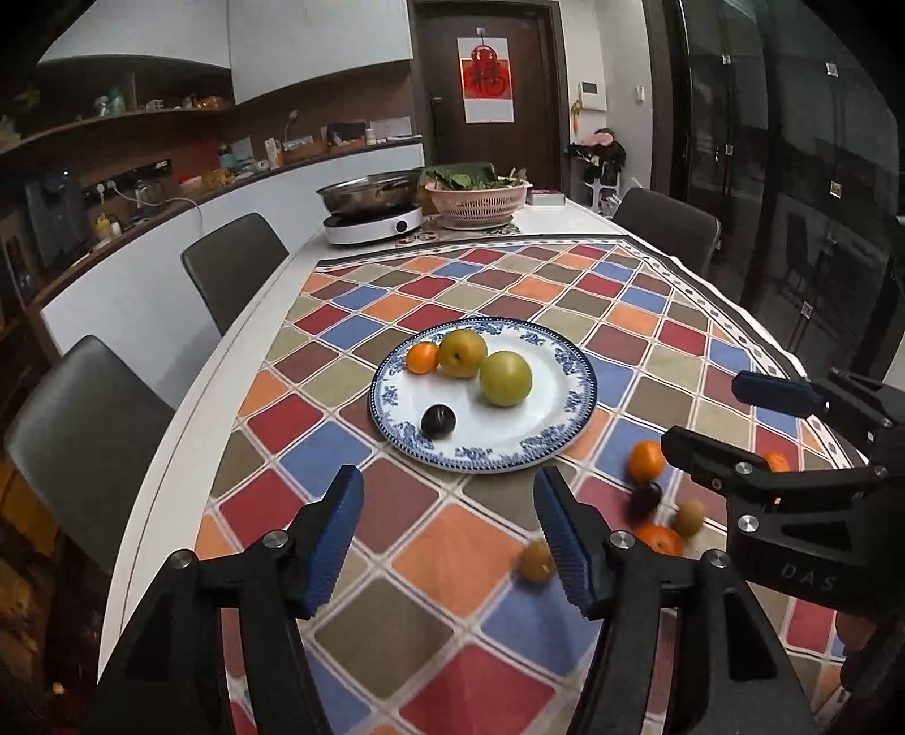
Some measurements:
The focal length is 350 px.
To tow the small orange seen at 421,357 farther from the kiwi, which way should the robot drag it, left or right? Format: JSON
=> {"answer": "left"}
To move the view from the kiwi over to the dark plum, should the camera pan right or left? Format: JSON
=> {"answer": "left"}
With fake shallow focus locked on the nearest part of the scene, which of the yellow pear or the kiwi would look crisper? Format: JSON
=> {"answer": "the kiwi"}
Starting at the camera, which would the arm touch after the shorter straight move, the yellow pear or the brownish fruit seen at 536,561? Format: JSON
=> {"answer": "the brownish fruit"}
